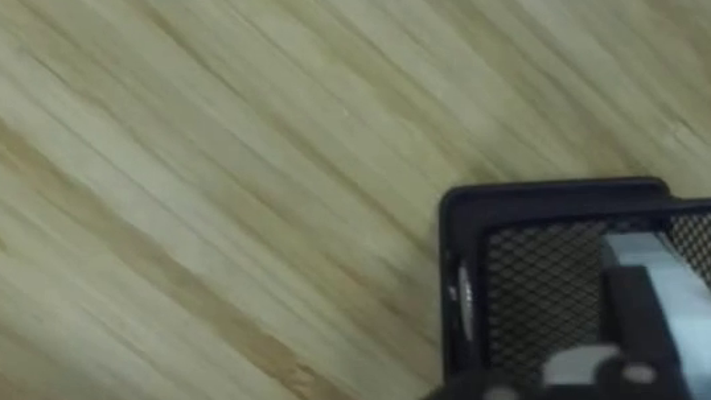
Check if the surface at <443, 300> is closer to camera than the book seen at <706, 333>. Reply YES or NO.
Answer:
NO
i need the depth for the surface at <407, 98>
I need it in centimetres. A rough figure will do. Answer in a sentence.
Answer:
The camera is separated from the surface at <407, 98> by 23 centimetres.
What's the distance between the book seen at <706, 333> and the surface at <635, 321>? I need it in centimetres. A rough figure will do. Answer in a sentence.
Answer:
As the crow flies, the book seen at <706, 333> to the surface at <635, 321> is 1 centimetre.
